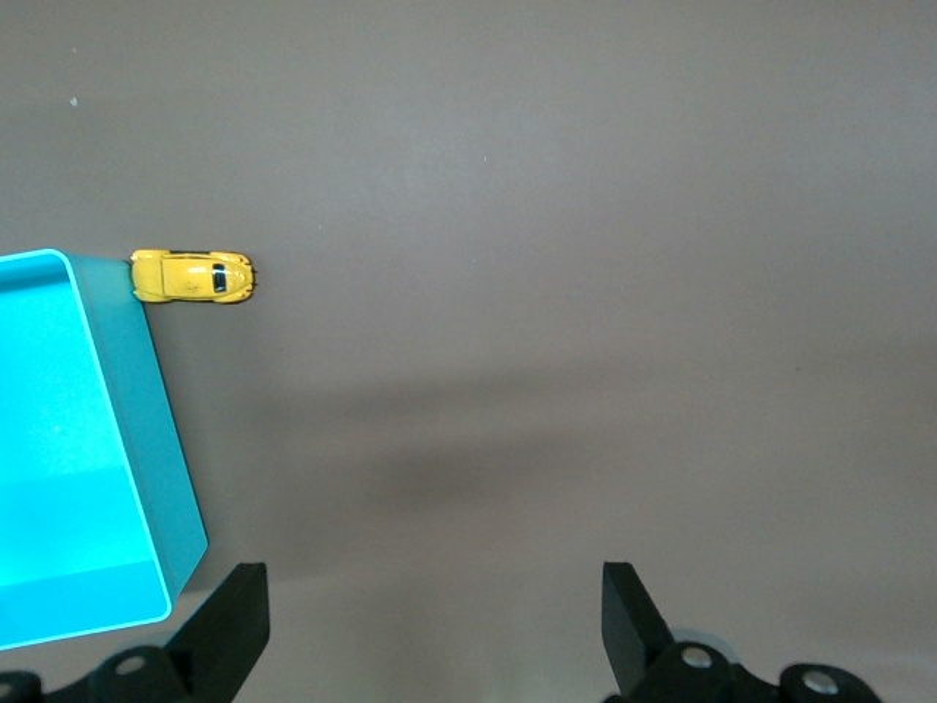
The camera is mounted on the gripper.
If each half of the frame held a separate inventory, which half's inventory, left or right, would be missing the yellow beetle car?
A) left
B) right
B
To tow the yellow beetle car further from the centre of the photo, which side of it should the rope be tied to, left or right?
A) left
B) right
A
